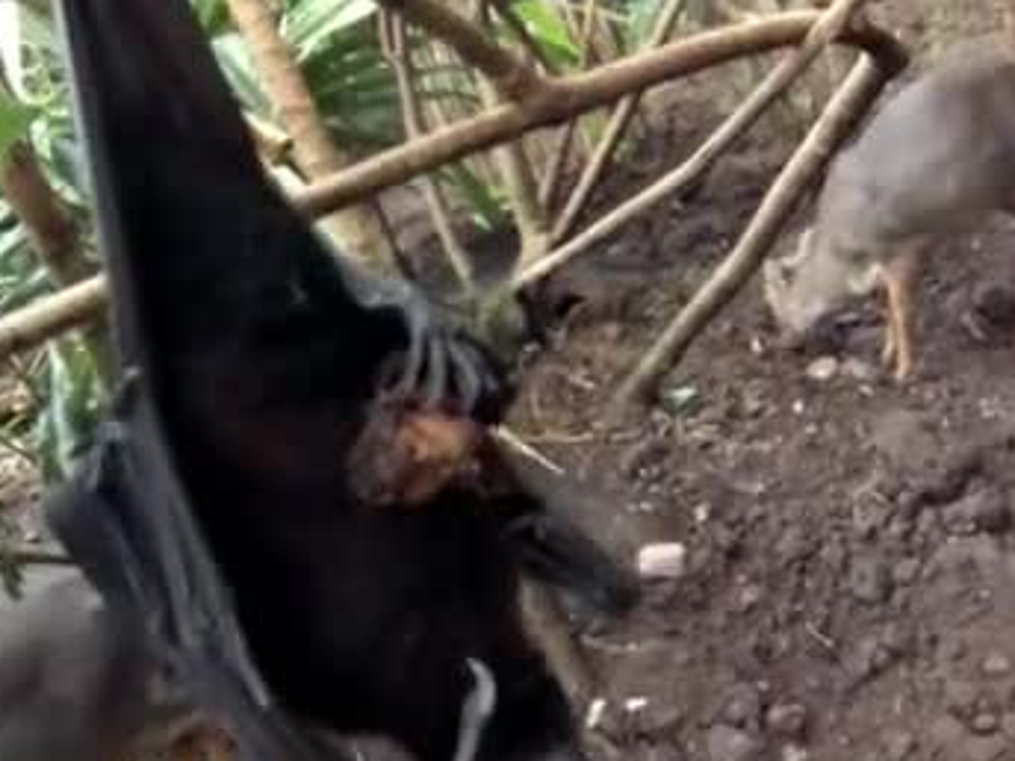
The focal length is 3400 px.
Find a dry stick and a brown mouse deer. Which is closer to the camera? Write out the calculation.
Dry stick: pixel (756, 231), depth ≈ 274.2 cm
Brown mouse deer: pixel (930, 193), depth ≈ 306.1 cm
Compare the depths: 274.2 < 306.1
Answer: dry stick
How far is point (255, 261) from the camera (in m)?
1.871
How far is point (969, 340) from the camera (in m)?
3.057
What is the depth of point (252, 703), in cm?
186.9
